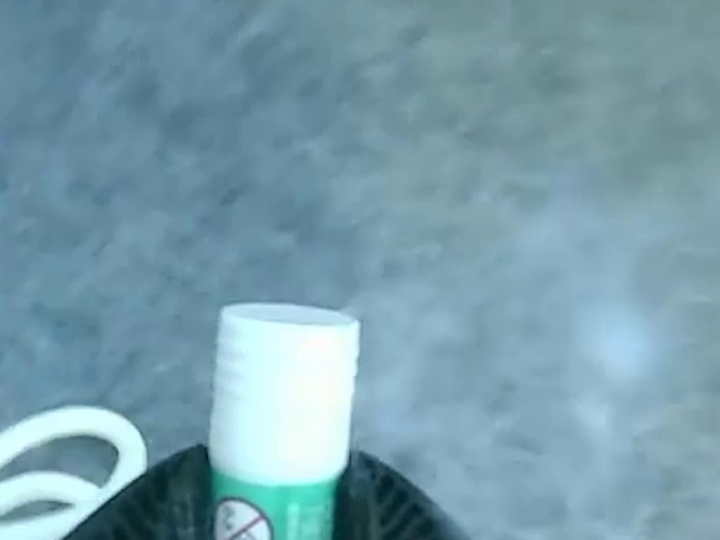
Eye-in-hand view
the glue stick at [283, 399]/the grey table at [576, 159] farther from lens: grey table
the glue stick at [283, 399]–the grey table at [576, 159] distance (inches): 4
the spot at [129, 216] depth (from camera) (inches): 7
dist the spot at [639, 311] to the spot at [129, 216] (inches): 5
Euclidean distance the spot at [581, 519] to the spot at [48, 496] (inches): 5
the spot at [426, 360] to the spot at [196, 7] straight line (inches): 4
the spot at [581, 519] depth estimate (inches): 7
